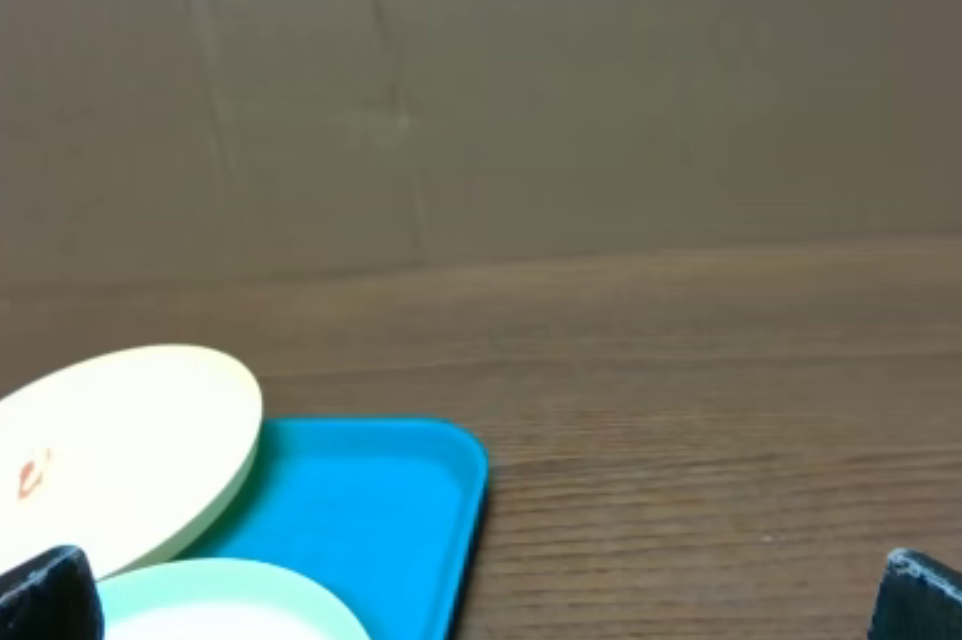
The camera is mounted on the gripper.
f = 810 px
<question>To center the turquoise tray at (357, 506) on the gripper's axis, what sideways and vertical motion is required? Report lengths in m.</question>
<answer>0.061 left, 0.184 down</answer>
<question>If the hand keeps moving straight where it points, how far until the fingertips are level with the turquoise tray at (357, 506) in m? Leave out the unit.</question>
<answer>0.241</answer>
